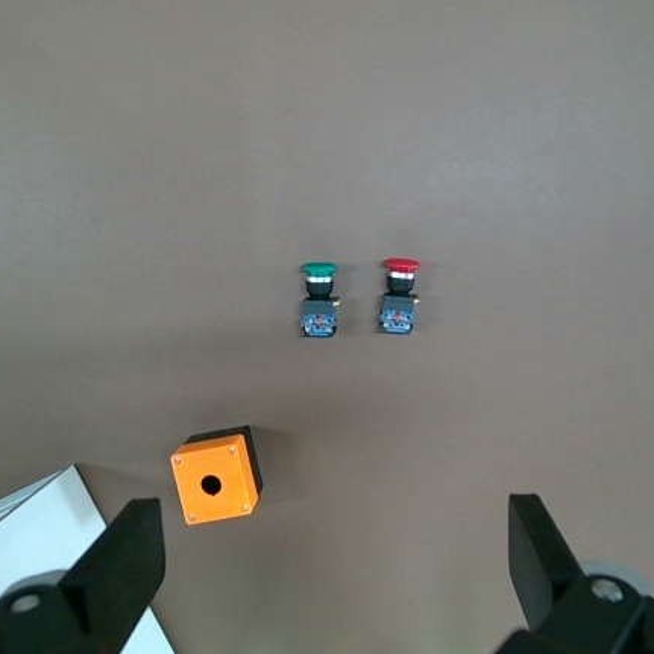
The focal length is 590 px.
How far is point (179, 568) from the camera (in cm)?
69.2
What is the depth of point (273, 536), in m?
0.686
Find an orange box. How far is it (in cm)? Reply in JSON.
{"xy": [214, 465], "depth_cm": 61.3}
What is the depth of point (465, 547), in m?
0.684
